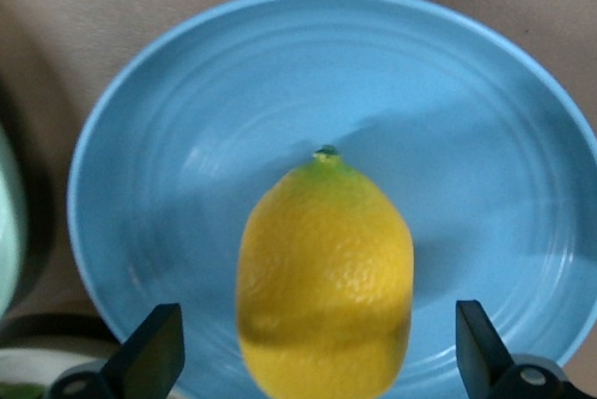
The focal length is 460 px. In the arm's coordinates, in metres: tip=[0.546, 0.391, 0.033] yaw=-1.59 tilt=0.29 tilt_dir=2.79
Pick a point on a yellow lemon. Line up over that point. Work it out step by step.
Yellow lemon: pixel (324, 284)
Going straight down, the gripper lands at: (320, 308)
Error right in the image ≈ 0.005 m
Error up in the image ≈ 0.027 m
Image right, in the arm's axes = (cos(yaw), sin(yaw)) = (cos(-1.59), sin(-1.59)) = (-0.019, -1.000)
Image up, in the arm's axes = (-sin(yaw), cos(yaw)) = (1.000, -0.019)
Move = error right * image right + error up * image up = 0.005 * (-0.019, -1.000) + 0.027 * (1.000, -0.019) = (0.027, -0.006) m
Target = tip + move = (0.546, 0.391) + (0.027, -0.006) = (0.573, 0.385) m
Distance to move = sqrt(0.027^2 + (-0.006)^2) = 0.028 m
Already lined up (within 0.02 m)? 0.028 >= 0.02, so no
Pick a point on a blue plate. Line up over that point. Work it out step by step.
Blue plate: pixel (504, 162)
Going straight down, the gripper lands at: (320, 308)
Error right in the image ≈ 0.063 m
Error up in the image ≈ 0.048 m
Image right, in the arm's axes = (cos(yaw), sin(yaw)) = (cos(-1.59), sin(-1.59)) = (-0.019, -1.000)
Image up, in the arm's axes = (-sin(yaw), cos(yaw)) = (1.000, -0.019)
Move = error right * image right + error up * image up = 0.063 * (-0.019, -1.000) + 0.048 * (1.000, -0.019) = (0.047, -0.064) m
Target = tip + move = (0.546, 0.391) + (0.047, -0.064) = (0.593, 0.327) m
Distance to move = sqrt(0.047^2 + (-0.064)^2) = 0.079 m
Already lined up (within 0.02 m)? 0.079 >= 0.02, so no
